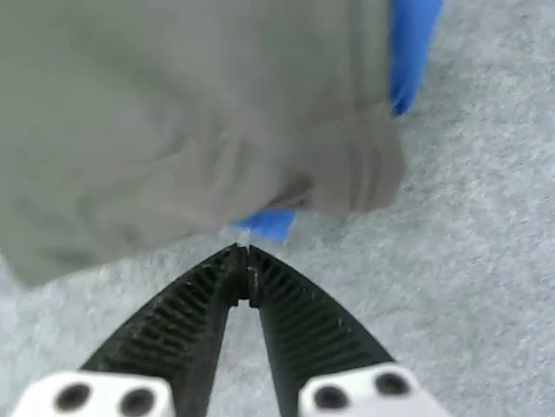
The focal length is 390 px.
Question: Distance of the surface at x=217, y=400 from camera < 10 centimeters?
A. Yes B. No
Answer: B. No

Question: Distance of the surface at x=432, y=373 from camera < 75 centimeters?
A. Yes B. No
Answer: A. Yes

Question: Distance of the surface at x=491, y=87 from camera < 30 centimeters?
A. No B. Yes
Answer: B. Yes

